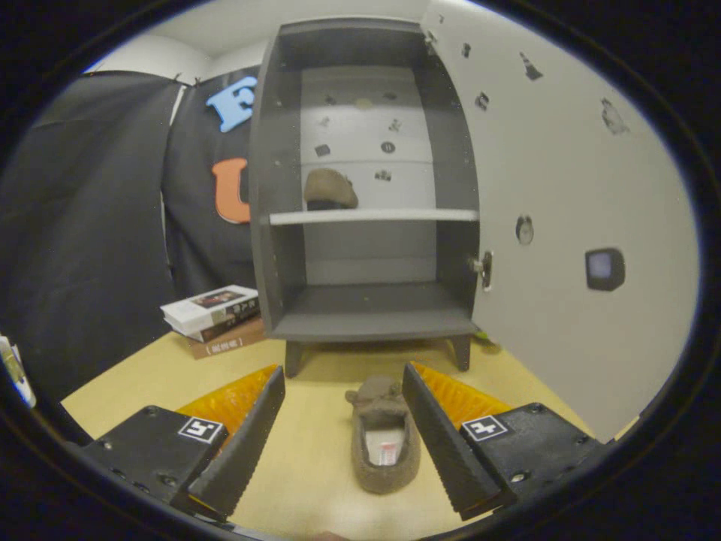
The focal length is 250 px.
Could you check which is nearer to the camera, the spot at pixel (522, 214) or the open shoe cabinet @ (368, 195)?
the spot at pixel (522, 214)
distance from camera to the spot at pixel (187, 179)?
about 77.0 cm
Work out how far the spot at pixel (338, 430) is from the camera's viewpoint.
about 26.3 cm
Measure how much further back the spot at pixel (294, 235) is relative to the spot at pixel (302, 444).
about 27.6 cm
